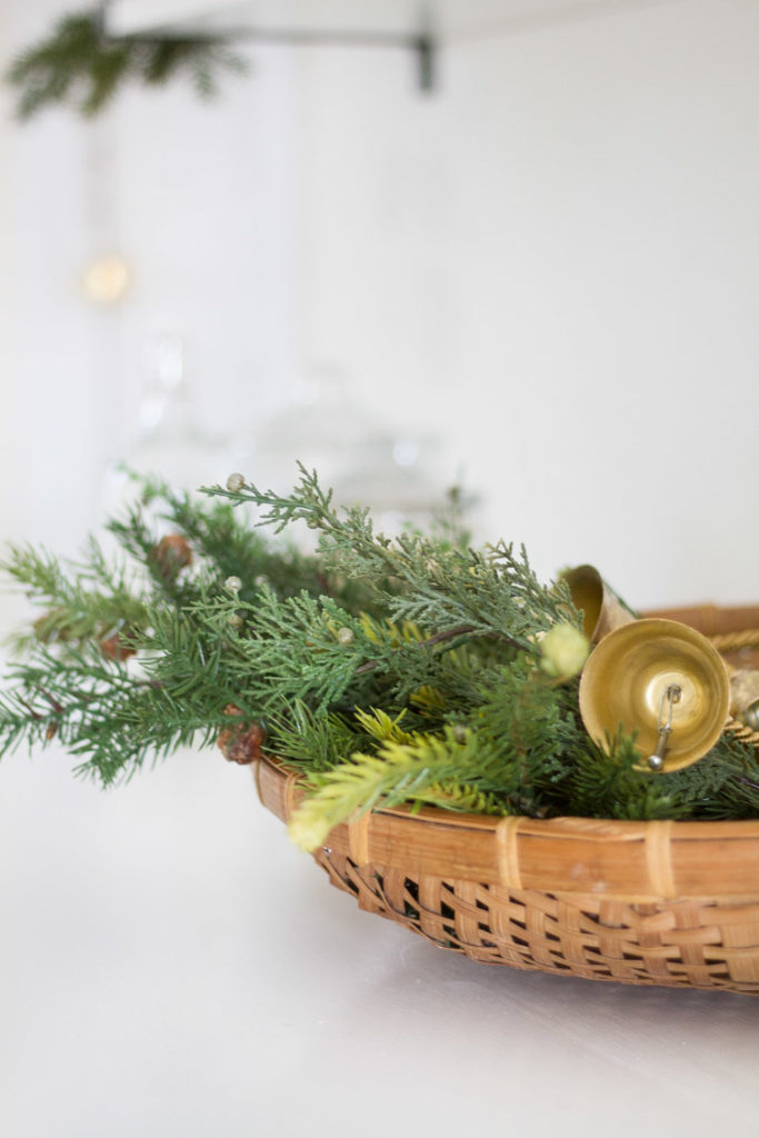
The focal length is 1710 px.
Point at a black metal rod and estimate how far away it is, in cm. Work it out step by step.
Position in the image: (315, 39)
Opposite edges: (102, 20), (435, 52)
Size in the image = sqrt((435 - 102)**2 + (52 - 20)**2) = 335 px
Real size ~ 24.2 cm
Depth = focal length * real size / size in the image = 1710 * 24.2 / 335 = 123.5 cm
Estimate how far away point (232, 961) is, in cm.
56.7
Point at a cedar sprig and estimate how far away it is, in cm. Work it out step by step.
Position in the image: (111, 63)
Opposite edges: (9, 73), (243, 59)
Size in the image = sqrt((243 - 9)**2 + (73 - 59)**2) = 234 px
Real size ~ 16.7 cm
Depth = focal length * real size / size in the image = 1710 * 16.7 / 234 = 122.0 cm
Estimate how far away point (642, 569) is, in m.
1.240
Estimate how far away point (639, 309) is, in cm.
121.3
